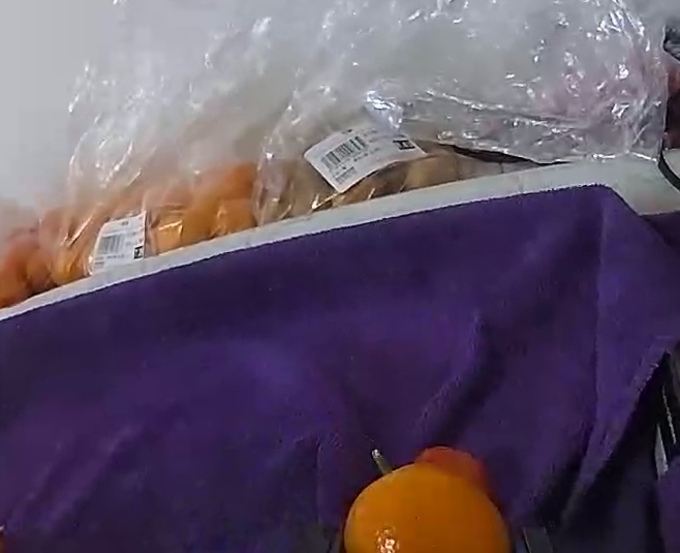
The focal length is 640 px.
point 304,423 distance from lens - 205 millimeters
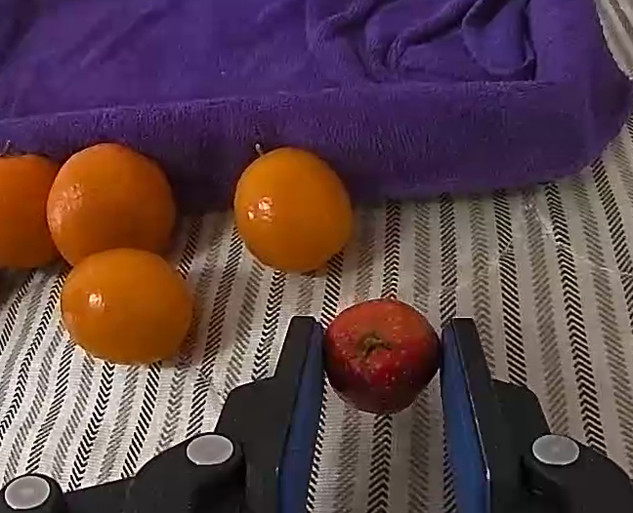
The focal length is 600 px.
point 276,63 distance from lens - 229 millimeters
